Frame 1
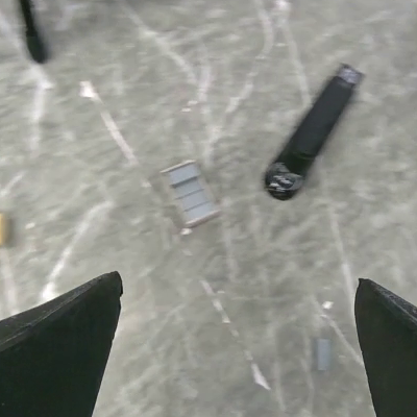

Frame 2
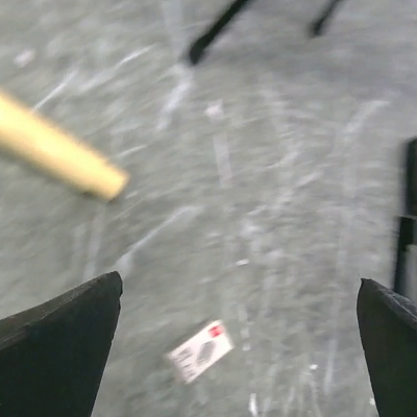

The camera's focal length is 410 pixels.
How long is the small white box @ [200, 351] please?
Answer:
It comes to about 55 millimeters.
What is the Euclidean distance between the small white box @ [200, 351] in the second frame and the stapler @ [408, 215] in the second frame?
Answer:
About 387 millimeters.
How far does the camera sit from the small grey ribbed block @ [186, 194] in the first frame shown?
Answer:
About 366 millimeters from the camera.
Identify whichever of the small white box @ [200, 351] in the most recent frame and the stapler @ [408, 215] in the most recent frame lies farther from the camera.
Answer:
The stapler.
